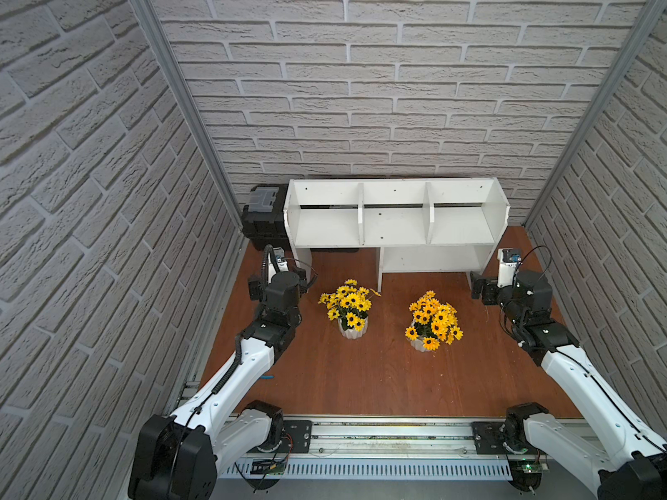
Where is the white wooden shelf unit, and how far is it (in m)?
(417, 223), 0.894 m
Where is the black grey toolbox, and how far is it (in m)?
(263, 219), 1.026 m
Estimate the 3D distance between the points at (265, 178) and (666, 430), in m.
1.344
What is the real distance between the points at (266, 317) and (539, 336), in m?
0.537
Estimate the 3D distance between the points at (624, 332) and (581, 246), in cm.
28.3
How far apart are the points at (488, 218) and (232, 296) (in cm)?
86.3
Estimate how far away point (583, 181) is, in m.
0.962
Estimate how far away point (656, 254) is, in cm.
70.8
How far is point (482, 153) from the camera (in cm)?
103.6
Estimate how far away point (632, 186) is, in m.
0.776
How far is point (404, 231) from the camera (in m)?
0.912
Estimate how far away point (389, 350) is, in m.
0.905
